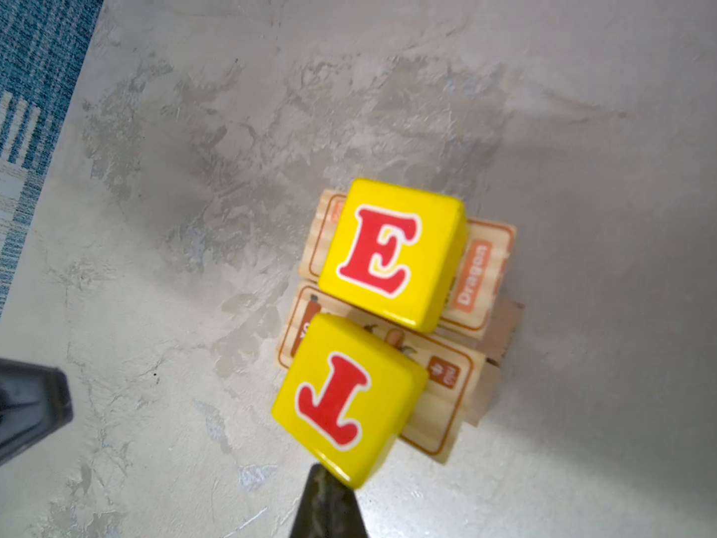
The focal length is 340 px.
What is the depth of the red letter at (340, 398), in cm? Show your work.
Actual size ≈ 1.8 cm
Edges: (315, 428), (365, 371)
Size in pixels = √((365 - 315)² + (428 - 371)²) = 76 px
Distance from the camera = focal length · actual size / size in pixels = 340 · 1.8 / 76 = 8.1 cm
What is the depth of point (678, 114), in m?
0.132
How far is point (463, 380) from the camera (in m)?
0.087
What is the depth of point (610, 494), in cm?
12.6
